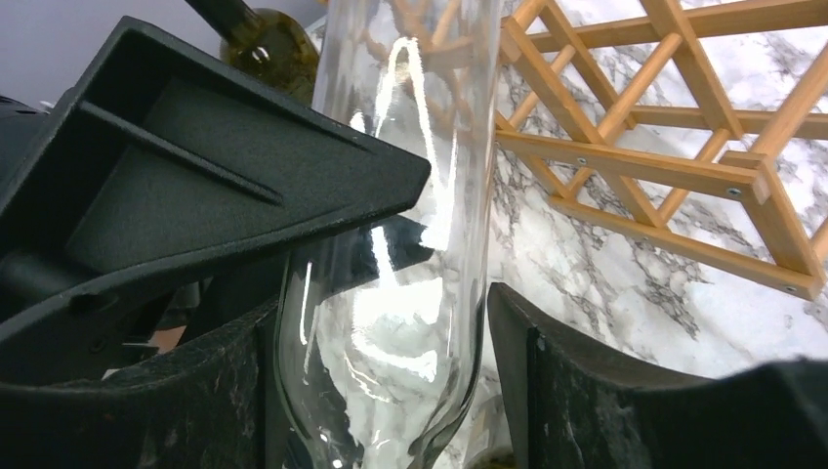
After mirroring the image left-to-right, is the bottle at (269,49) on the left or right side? right
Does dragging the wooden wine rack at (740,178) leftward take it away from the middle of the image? no
